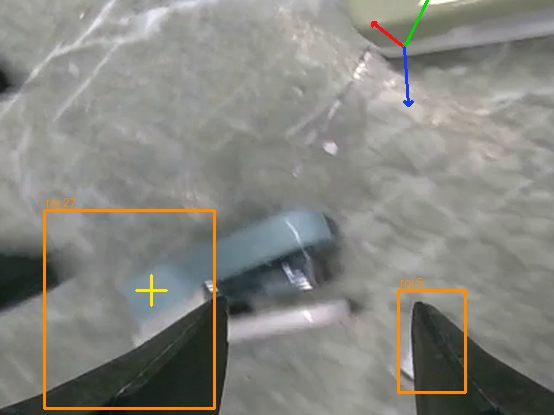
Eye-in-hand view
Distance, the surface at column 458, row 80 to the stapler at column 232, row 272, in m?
~0.129 m
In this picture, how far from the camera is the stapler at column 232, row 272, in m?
~0.256 m
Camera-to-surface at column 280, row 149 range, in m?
~0.280 m
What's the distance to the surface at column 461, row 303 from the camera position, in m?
~0.240 m
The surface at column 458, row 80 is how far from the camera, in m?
~0.246 m
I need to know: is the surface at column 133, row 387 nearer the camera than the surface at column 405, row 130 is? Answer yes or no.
yes
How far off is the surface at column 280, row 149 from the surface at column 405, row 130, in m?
~0.061 m
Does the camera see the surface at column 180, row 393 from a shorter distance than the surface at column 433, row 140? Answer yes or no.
yes
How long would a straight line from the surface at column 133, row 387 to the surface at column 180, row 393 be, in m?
~0.018 m
